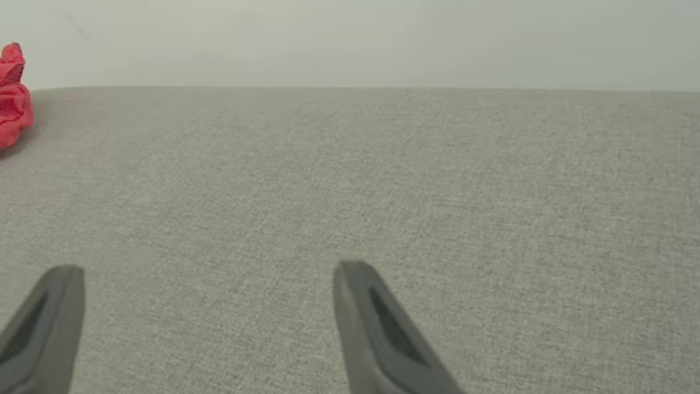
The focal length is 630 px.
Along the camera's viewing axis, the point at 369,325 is nine centimetres out.
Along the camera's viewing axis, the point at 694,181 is twenty-seven centimetres out.
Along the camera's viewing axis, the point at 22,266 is twenty-eight centimetres out.
